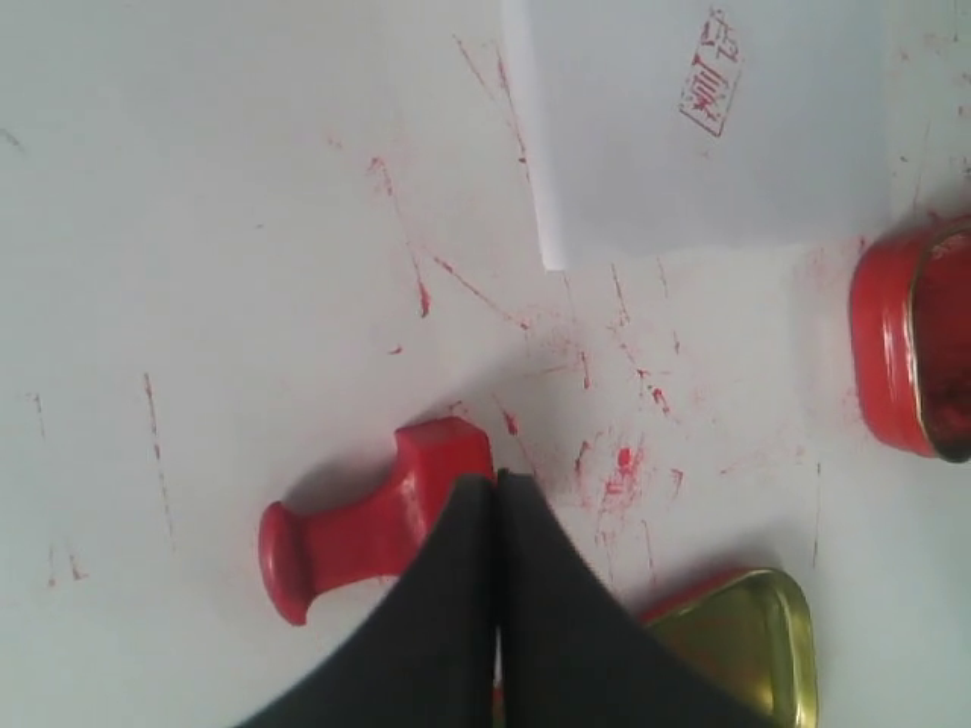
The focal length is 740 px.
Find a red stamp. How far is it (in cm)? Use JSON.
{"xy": [357, 524], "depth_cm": 16.9}
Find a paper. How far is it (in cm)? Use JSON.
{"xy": [715, 137], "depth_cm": 23.0}
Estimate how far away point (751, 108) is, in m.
0.237
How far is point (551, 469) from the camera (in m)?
0.208
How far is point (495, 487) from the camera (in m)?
0.109
